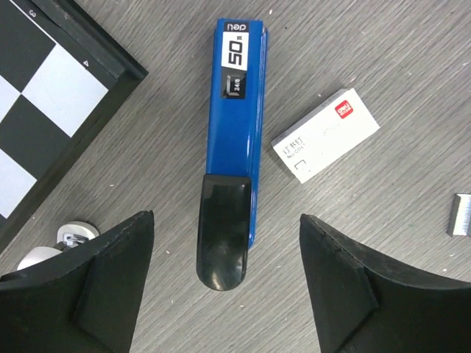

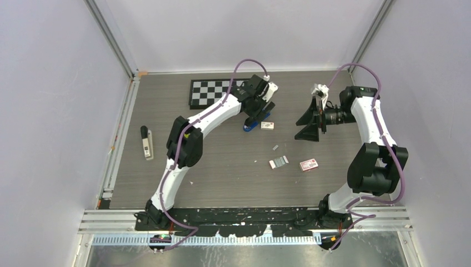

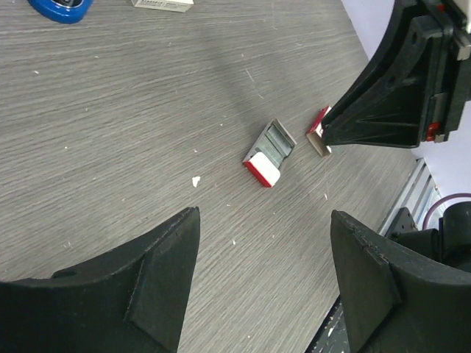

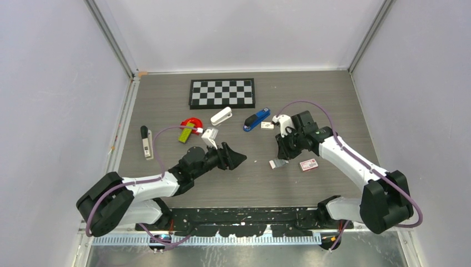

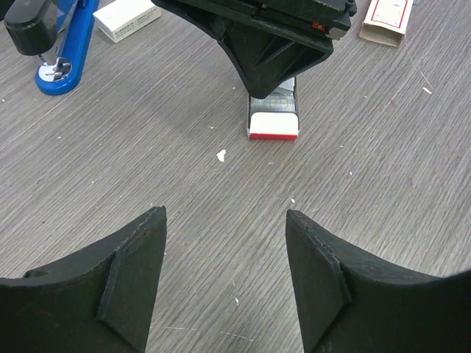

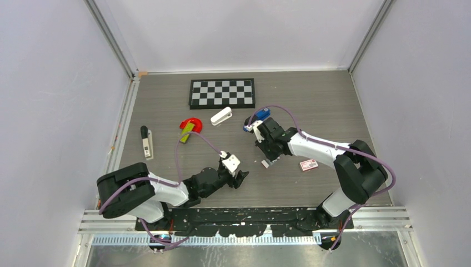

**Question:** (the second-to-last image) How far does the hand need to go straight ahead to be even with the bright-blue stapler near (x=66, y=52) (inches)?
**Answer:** 7.3

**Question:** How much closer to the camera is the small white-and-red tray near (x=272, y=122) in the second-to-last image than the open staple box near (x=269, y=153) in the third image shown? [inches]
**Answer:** 3.7

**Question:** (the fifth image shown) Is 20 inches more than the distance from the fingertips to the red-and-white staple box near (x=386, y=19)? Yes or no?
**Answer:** yes

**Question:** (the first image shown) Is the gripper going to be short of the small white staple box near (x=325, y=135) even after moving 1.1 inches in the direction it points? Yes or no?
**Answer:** yes

